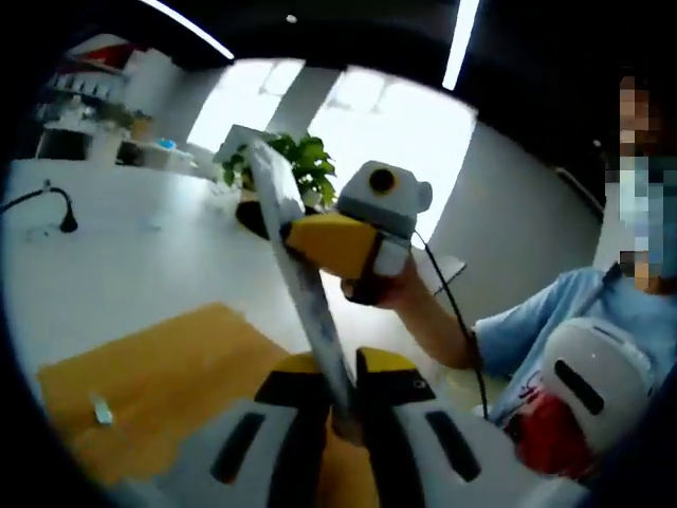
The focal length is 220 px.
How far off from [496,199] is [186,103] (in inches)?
212.95

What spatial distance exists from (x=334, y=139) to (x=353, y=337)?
2.577 metres

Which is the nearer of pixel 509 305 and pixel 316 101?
pixel 509 305

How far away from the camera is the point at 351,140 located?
238.4cm

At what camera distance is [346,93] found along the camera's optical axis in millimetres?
2329

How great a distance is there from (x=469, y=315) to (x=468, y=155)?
1.829m

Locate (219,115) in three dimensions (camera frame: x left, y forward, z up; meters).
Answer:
(2.088, 2.740, 2.257)

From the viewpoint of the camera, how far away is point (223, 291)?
26.0 cm

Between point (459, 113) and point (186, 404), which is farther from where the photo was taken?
point (459, 113)

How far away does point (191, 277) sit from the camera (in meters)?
0.243

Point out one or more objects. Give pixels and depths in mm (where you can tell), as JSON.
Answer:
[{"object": "yellow board", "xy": [148, 376]}, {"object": "potted plant", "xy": [295, 169]}, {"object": "toothpaste tube", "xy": [303, 279], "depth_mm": 98}, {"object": "plug", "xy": [70, 223]}, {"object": "white table", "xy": [126, 270]}]

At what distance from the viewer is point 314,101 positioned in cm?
236.6

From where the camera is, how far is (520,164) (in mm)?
1883

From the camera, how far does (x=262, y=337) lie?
18.2 centimetres

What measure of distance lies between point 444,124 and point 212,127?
351.3 centimetres

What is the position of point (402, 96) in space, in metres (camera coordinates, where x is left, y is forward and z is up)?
(-0.708, 2.185, 1.909)

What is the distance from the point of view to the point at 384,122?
2.278 meters

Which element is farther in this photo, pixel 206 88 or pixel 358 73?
pixel 206 88
